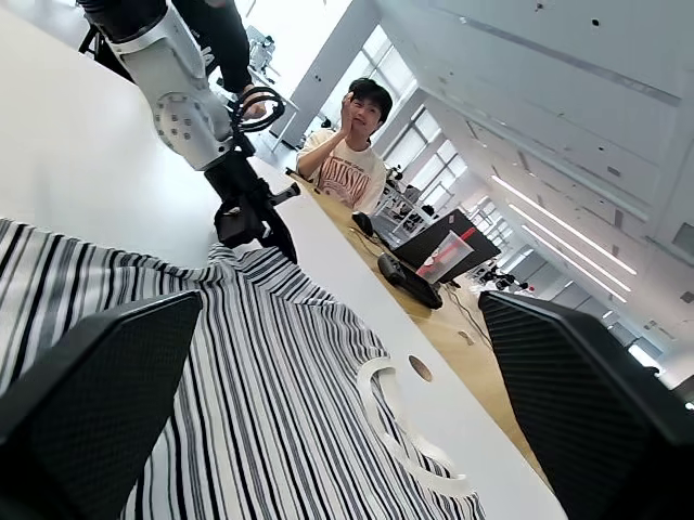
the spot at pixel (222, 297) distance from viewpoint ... 31.1 centimetres
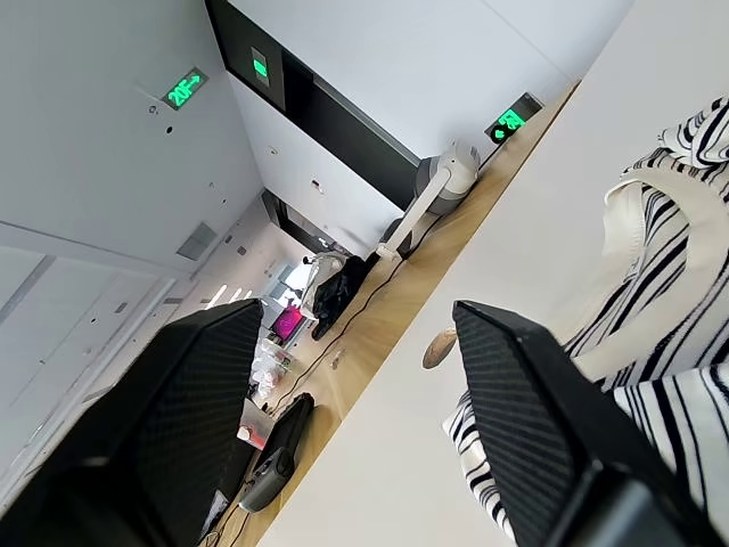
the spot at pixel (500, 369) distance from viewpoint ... 7.4 centimetres
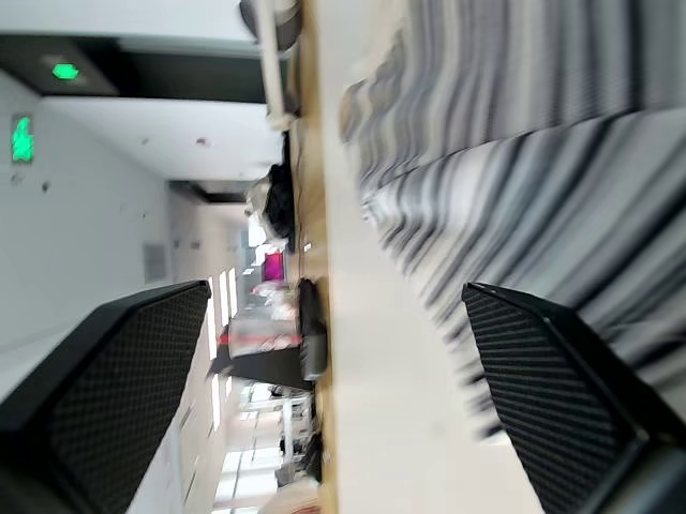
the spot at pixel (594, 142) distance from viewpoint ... 7.6 centimetres
